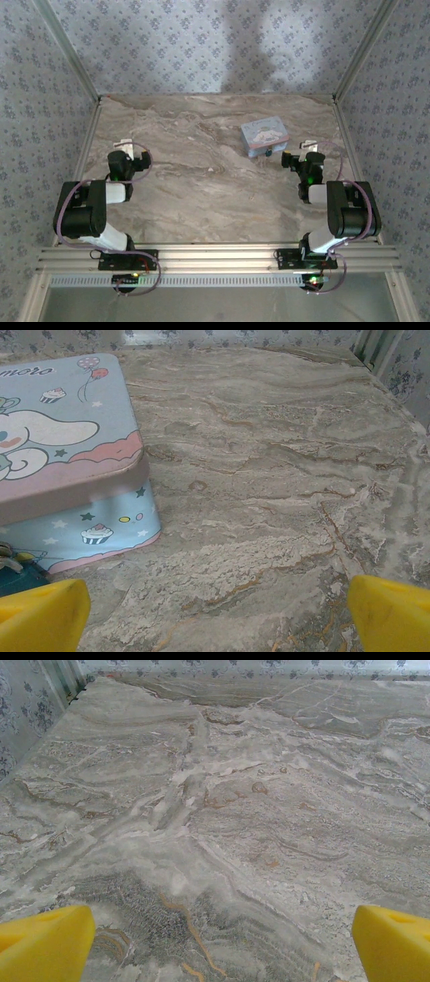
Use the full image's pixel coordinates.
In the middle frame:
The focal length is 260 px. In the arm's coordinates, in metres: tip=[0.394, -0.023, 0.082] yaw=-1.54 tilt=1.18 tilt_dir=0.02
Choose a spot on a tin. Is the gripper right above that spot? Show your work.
Tin: at (74, 437)
Where the gripper would land: (217, 637)
Offset right in the image ≈ -0.073 m
Offset up in the image ≈ 0.074 m
Image right, in the arm's axes = (cos(yaw), sin(yaw)) = (cos(-1.54), sin(-1.54)) = (0.031, -1.000)
Image up, in the arm's axes = (-sin(yaw), cos(yaw)) = (1.000, 0.031)
Move = offset right * image right + offset up * image up = -0.073 * (0.031, -1.000) + 0.074 * (1.000, 0.031) = (0.072, 0.075) m
Goal = tip + move = (0.394, -0.023) + (0.072, 0.075) = (0.466, 0.052) m
Length of the move = sqrt(0.072^2 + 0.075^2) = 0.104 m
Lined up (within 0.02 m)? 0.104 >= 0.02, so no
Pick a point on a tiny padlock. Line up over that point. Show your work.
Tiny padlock: at (18, 575)
Where the gripper would land: (217, 637)
Offset right in the image ≈ -0.104 m
Offset up in the image ≈ 0.024 m
Image right, in the arm's axes = (cos(yaw), sin(yaw)) = (cos(-1.54), sin(-1.54)) = (0.031, -1.000)
Image up, in the arm's axes = (-sin(yaw), cos(yaw)) = (1.000, 0.031)
Move = offset right * image right + offset up * image up = -0.104 * (0.031, -1.000) + 0.024 * (1.000, 0.031) = (0.021, 0.105) m
Goal = tip + move = (0.394, -0.023) + (0.021, 0.105) = (0.415, 0.082) m
Length of the move = sqrt(0.021^2 + 0.105^2) = 0.107 m
Lined up before the move (within 0.02 m)? 0.107 >= 0.02, so no
